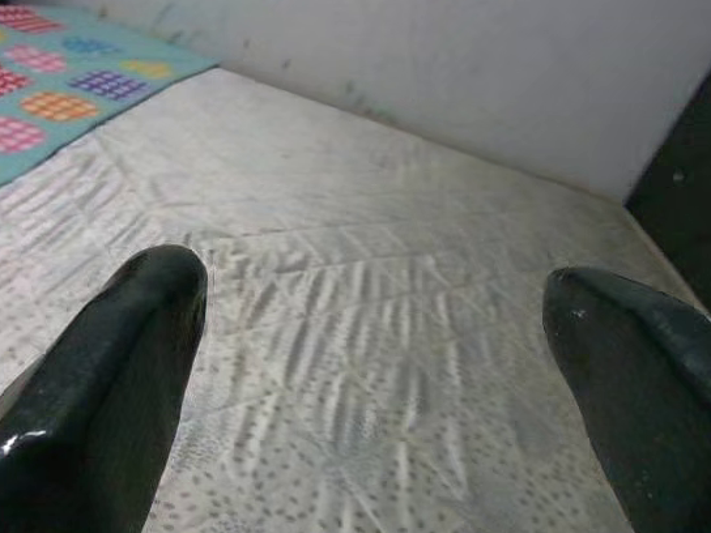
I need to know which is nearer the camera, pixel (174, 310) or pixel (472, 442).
Pixel (174, 310).
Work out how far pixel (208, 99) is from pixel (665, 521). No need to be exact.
1225 millimetres.
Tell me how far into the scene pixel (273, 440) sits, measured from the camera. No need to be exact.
514 millimetres.
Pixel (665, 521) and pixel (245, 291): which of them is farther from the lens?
Pixel (245, 291).
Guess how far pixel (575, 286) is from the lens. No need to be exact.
93 millimetres.
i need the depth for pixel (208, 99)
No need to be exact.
1167 millimetres.
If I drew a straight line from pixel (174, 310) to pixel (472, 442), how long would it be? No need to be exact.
569 millimetres.
